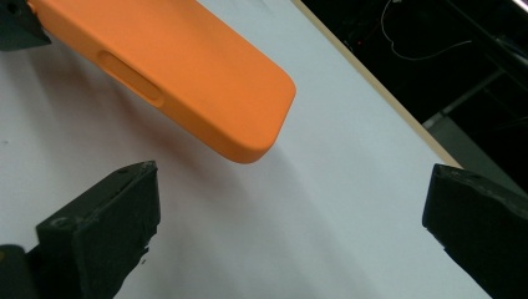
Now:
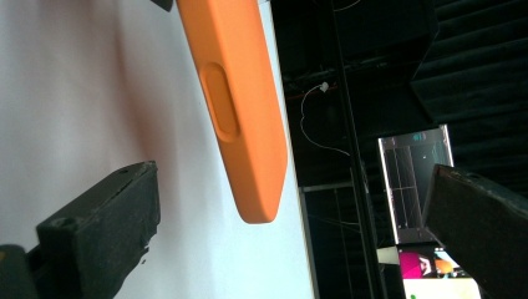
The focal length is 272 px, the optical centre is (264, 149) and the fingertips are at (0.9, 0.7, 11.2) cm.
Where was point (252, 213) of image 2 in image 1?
[232, 152]
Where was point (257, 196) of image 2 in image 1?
[226, 137]
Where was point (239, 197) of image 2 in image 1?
[212, 145]
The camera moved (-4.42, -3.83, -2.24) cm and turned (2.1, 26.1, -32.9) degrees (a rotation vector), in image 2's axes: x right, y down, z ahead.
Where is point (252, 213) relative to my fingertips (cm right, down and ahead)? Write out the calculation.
Same point in image 1: (232, 152)
Lens distortion: small
With the camera's turn undone = (232, 152) rotated by (-2.1, -26.1, 32.9) degrees = (98, 103)
Disparity in x = 98 − 252 = -154 px
Pixels from centre = 98 − 264 = -166 px
Depth = (focal length × move right − pixels from centre × move ahead) / disparity = (272 × (-4.42) − (-166) × (-2.24)) / (-154) = (-1202.24 − 371.84) / (-154) = -1574.08 / (-154) = 10.2 cm
Right of the camera = (x − centre x) × depth / focal length = (252 − 264) × 10.2 / 272 = -0.4 cm
Down from the camera = (y − centre y) × depth / focal length = (213 − 149) × 10.2 / 272 = 2.4 cm
From the fingertips = (right, down, depth) − fingertips = (-0.4, 2.4, 10.2) − (0.9, 0.7, 11.2) = (-1.3, 1.7, -1.0) cm
Between the fingers? maybe
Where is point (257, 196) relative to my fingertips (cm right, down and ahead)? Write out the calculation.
Same point in image 1: (226, 137)
Lens distortion: small
With the camera's turn undone = (226, 137) rotated by (-2.1, -26.1, 32.9) degrees = (102, 84)
Disparity in x = 102 − 257 = -155 px
Pixels from centre = 102 − 264 = -162 px
Depth = (focal length × move right − pixels from centre × move ahead) / disparity = (272 × (-4.42) − (-162) × (-2.24)) / (-155) = (-1202.24 − 362.88) / (-155) = -1565.12 / (-155) = 10.1 cm
Right of the camera = (x − centre x) × depth / focal length = (257 − 264) × 10.1 / 272 = -0.3 cm
Down from the camera = (y − centre y) × depth / focal length = (196 − 149) × 10.1 / 272 = 1.7 cm
From the fingertips = (right, down, depth) − fingertips = (-0.3, 1.7, 10.1) − (0.9, 0.7, 11.2) = (-1.2, 1.0, -1.1) cm
Between the fingers? yes
